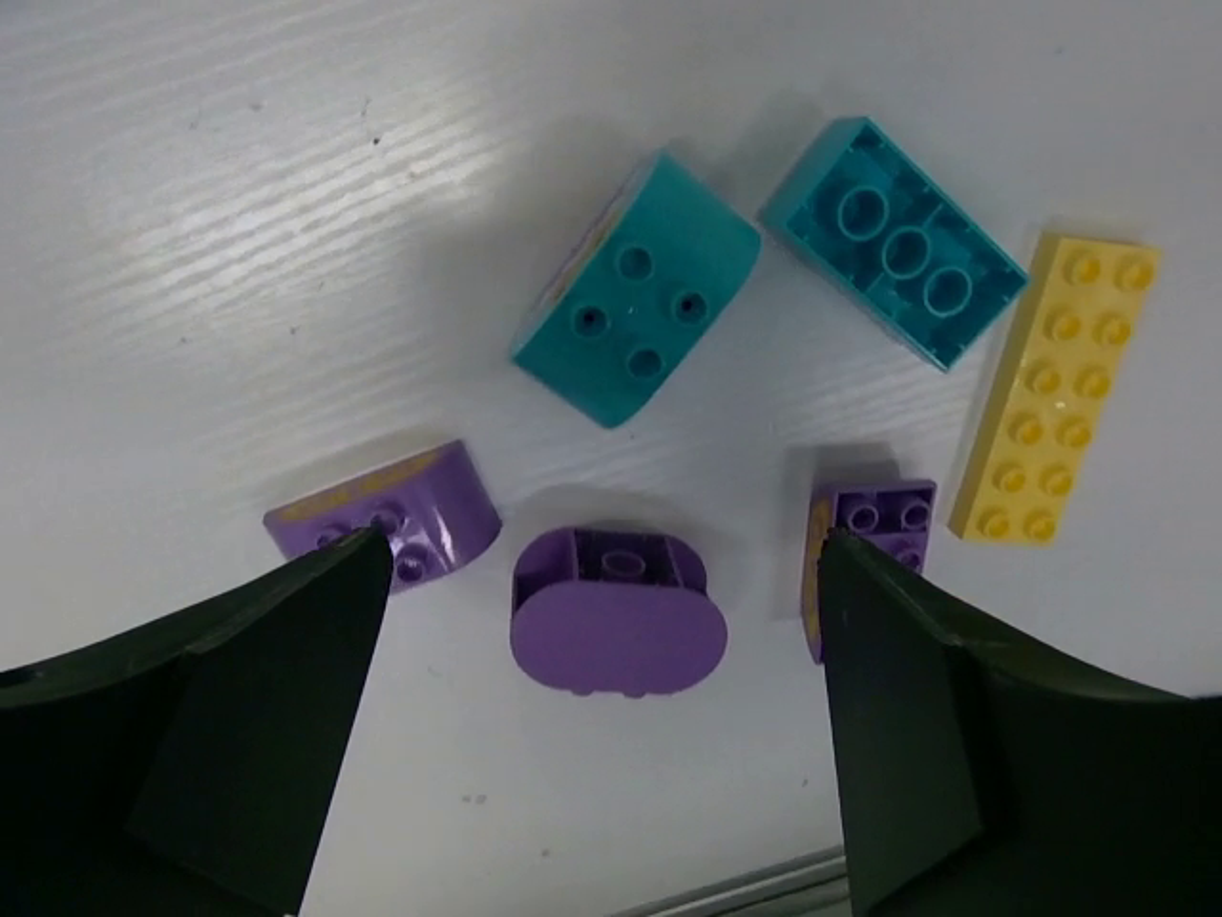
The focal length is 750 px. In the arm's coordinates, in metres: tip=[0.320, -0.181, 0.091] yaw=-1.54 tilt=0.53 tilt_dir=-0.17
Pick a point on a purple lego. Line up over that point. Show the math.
Purple lego: pixel (617, 616)
Going straight down, the gripper lands at: (562, 429)
Gap right in the image ≈ 0.013 m
Gap up in the image ≈ -0.046 m
Image right, in the arm's axes = (cos(yaw), sin(yaw)) = (cos(-1.54), sin(-1.54)) = (0.031, -1.000)
Image up, in the arm's axes = (-sin(yaw), cos(yaw)) = (1.000, 0.031)
Move = gap right × image right + gap up × image up = 0.013 × (0.031, -1.000) + (-0.046) × (1.000, 0.031) = (-0.046, -0.014) m
Goal = tip + move = (0.320, -0.181) + (-0.046, -0.014) = (0.274, -0.195) m
Length of the move = √((-0.046)² + (-0.014)²) = 0.048 m
Lined up already (within 0.02 m)? 0.048 ≥ 0.02, so no
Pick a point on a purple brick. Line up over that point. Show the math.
Purple brick: pixel (888, 514)
Going straight down, the gripper lands at: (562, 429)
Gap right in the image ≈ 0.095 m
Gap up in the image ≈ -0.025 m
Image right, in the arm's axes = (cos(yaw), sin(yaw)) = (cos(-1.54), sin(-1.54)) = (0.031, -1.000)
Image up, in the arm's axes = (-sin(yaw), cos(yaw)) = (1.000, 0.031)
Move = gap right × image right + gap up × image up = 0.095 × (0.031, -1.000) + (-0.025) × (1.000, 0.031) = (-0.022, -0.096) m
Goal = tip + move = (0.320, -0.181) + (-0.022, -0.096) = (0.298, -0.277) m
Length of the move = √((-0.022)² + (-0.096)²) = 0.098 m
Lined up already (within 0.02 m)? 0.098 ≥ 0.02, so no
